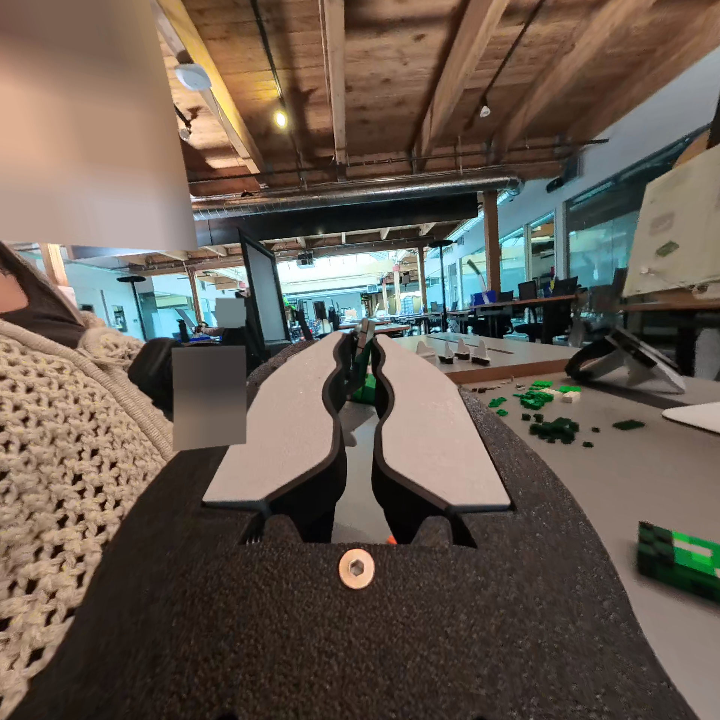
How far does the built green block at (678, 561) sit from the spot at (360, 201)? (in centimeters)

Close to 528.3 centimeters.

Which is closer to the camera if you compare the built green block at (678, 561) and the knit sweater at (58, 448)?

The knit sweater is the nearer one.

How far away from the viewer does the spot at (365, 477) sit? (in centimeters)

34.0 centimeters.

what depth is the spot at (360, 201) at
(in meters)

It's 4.760 meters away.

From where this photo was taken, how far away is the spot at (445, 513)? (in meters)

It's roughly 0.062 meters from the lens.

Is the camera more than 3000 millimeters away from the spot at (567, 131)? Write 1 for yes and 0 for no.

1

